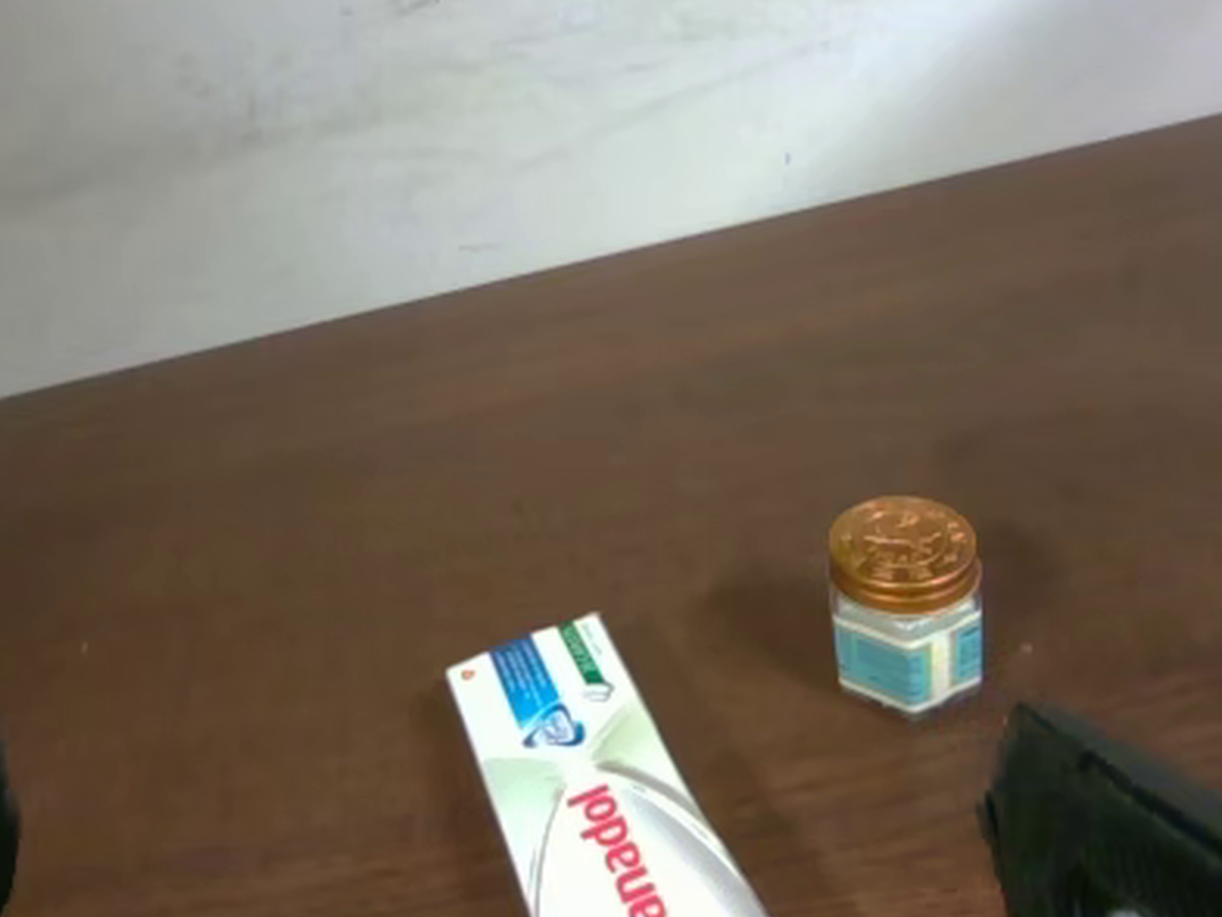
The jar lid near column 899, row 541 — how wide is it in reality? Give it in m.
0.037 m.
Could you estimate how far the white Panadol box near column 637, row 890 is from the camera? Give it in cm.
23.4 cm.
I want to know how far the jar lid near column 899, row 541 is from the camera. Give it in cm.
27.9 cm.
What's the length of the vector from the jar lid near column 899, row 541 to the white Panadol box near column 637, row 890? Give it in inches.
4.6 in.
